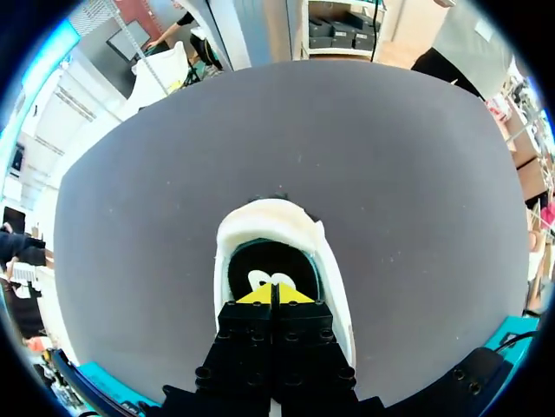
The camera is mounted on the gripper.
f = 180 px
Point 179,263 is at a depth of 205 mm.
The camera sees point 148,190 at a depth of 236 mm.
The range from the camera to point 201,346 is 178 mm.
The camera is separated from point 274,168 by 218 mm.
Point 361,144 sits 213 mm from the camera.
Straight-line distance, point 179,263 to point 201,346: 115 mm.
